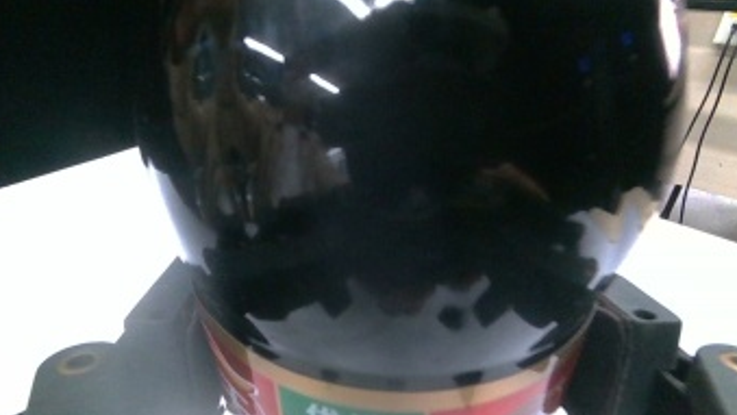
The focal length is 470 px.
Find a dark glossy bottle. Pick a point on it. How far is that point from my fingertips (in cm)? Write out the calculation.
Where the fingertips would meet: pixel (373, 266), depth ≈ 11.2 cm
Dark glossy bottle: pixel (409, 137), depth ≈ 4.4 cm
Ahead = object depth − fingertip depth = 4.4 − 11.2 = -6.8 cm
Right of the fingertips ≈ -0.2 cm
Down from the fingertips ≈ -1.6 cm
Total distance = √(ahead² + right² + down²) = √((-6.8)² + (-0.2)² + (-1.6)²) = 7.0 cm
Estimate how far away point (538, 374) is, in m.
0.065
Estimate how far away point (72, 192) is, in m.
0.388
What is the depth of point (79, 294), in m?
0.274
